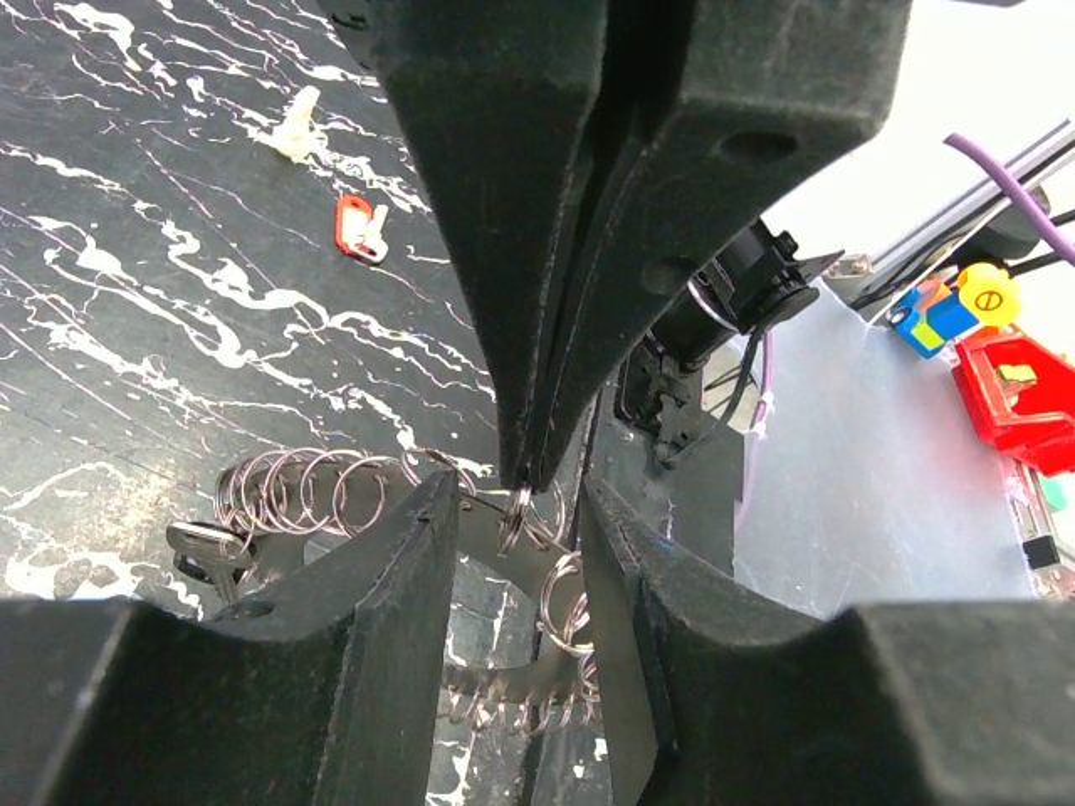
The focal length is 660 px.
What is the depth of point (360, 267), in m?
0.41
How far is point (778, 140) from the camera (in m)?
0.07
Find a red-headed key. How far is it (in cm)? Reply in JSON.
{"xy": [360, 227], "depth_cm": 41.7}
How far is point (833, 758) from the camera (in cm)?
3.7
